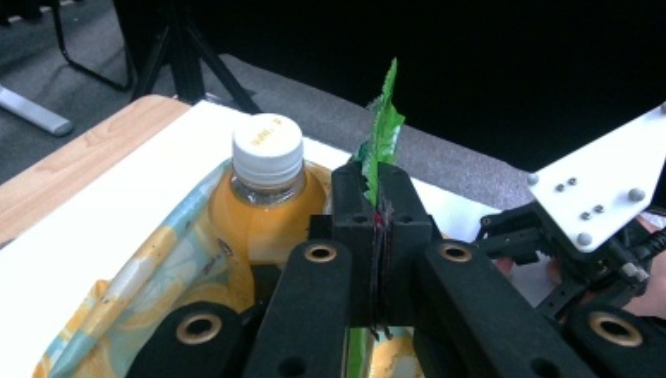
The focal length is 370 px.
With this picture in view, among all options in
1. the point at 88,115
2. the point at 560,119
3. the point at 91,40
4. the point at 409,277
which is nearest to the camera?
the point at 409,277

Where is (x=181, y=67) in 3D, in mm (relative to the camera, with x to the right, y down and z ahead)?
(-548, -437, 1329)

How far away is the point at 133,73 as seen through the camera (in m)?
1.340

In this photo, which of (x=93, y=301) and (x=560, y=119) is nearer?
(x=93, y=301)

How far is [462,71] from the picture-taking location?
1.129 m

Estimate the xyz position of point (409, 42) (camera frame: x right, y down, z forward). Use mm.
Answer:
(236, -455, 1147)

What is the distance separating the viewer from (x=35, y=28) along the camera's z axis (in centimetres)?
172.8

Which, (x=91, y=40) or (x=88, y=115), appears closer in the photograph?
(x=88, y=115)

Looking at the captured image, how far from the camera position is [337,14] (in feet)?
3.909

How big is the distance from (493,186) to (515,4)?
60.3 cm

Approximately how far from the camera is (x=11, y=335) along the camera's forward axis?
0.818 feet

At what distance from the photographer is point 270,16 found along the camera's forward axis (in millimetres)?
1308

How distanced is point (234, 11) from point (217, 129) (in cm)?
113.1

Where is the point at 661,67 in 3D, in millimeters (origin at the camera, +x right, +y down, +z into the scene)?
(765, -282, 860)

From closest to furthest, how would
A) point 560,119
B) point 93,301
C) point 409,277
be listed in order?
point 409,277, point 93,301, point 560,119

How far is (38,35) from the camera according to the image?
5.551 feet

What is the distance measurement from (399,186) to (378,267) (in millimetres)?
23

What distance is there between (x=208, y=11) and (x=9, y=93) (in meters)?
0.772

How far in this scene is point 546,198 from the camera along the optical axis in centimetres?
21.4

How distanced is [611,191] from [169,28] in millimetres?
1356

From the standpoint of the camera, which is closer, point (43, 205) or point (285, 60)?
point (43, 205)

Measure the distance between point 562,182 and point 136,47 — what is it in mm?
1395

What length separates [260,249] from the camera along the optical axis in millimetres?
171
